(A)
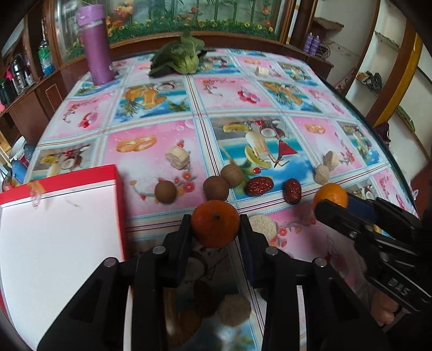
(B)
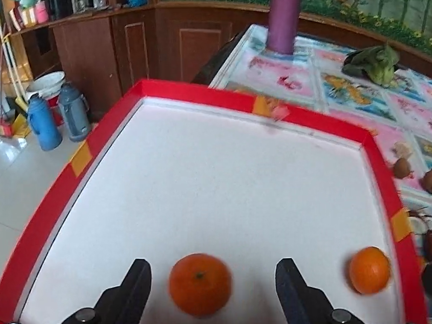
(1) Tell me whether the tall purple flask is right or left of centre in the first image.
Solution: left
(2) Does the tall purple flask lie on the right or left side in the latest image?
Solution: right
